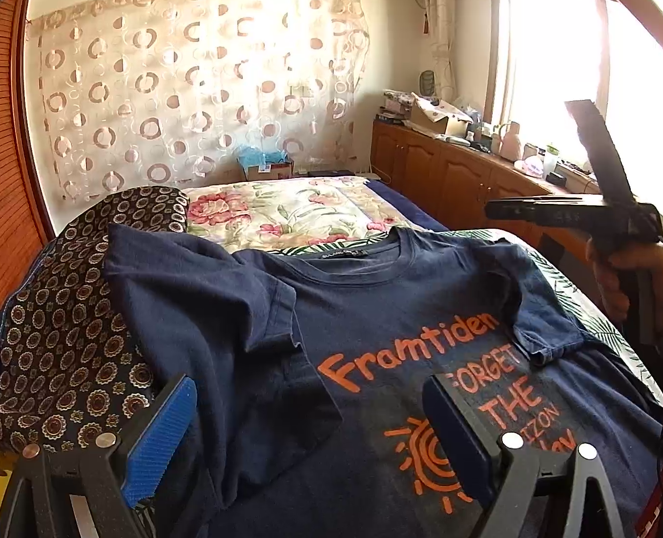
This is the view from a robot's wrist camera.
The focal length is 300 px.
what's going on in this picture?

a navy t-shirt with orange lettering is spread out on a bed in a bright bedroom, with black gripper jaws in front of it and a hand holding another black device on the right.

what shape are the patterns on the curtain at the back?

circles and rings

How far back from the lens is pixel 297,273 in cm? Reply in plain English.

The range from the camera to pixel 297,273 is 30.0cm.

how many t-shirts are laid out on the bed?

there's just one t-shirt.

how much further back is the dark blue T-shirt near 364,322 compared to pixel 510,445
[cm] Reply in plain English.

Along the viewing axis, the dark blue T-shirt near 364,322 lies beyond pixel 510,445 by 19.8cm.

